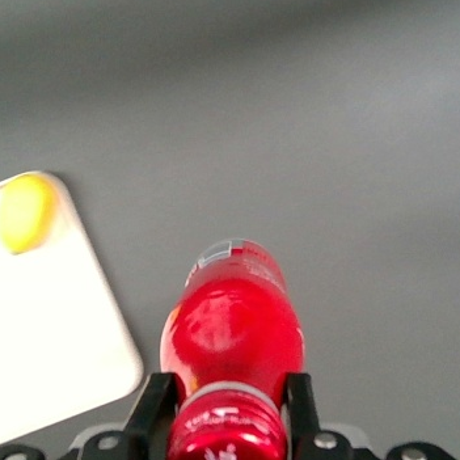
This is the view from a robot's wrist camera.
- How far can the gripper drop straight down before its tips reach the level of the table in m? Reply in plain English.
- The tool tip's height over the table is 0.390 m.
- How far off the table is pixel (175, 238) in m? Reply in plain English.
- Measured up from the table, pixel (175, 238) is at 0.000 m.
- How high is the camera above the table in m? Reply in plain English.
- The lens's height over the table is 0.538 m.
